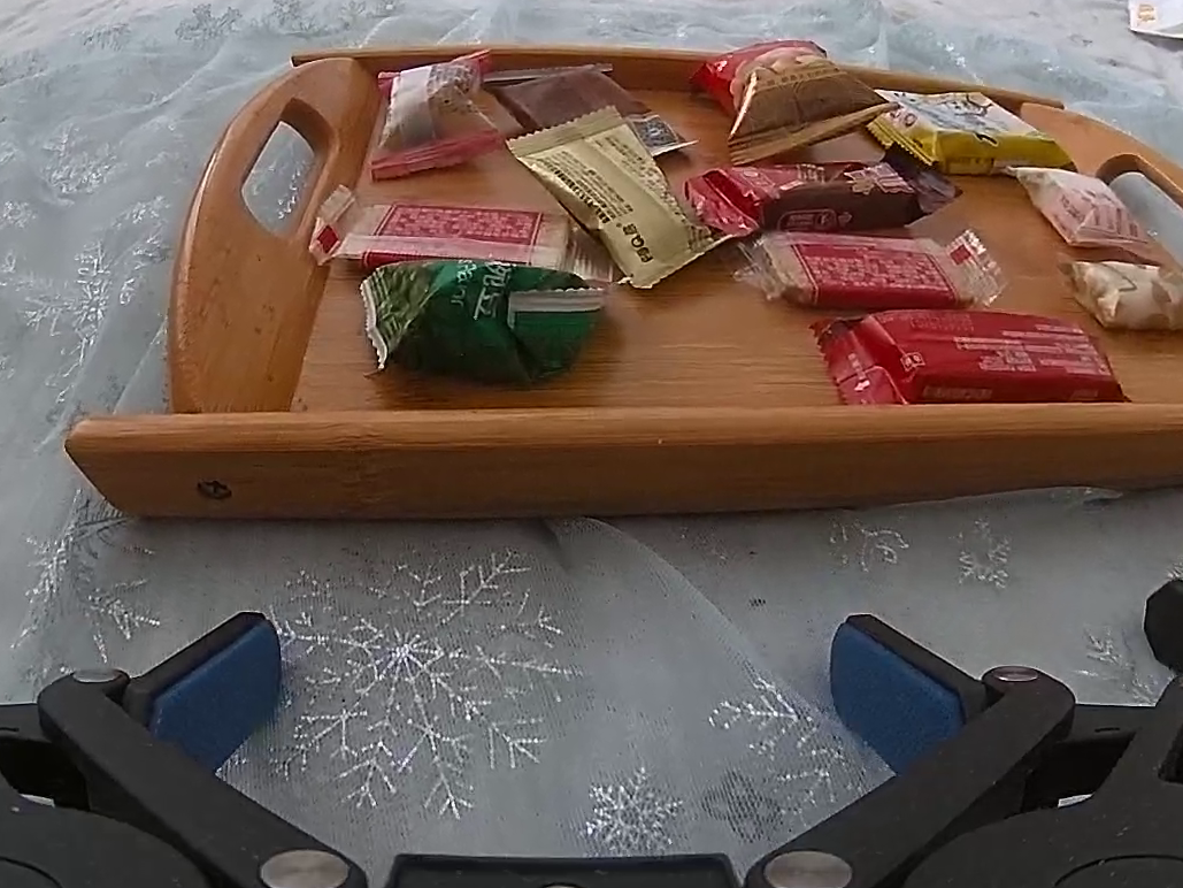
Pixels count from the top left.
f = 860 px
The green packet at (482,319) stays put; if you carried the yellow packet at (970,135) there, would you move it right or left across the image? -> left
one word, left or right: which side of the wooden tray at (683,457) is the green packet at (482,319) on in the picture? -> left
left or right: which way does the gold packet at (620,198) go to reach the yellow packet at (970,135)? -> right
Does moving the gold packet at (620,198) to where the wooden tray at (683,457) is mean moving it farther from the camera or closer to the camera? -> closer
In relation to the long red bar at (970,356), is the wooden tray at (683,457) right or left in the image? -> left
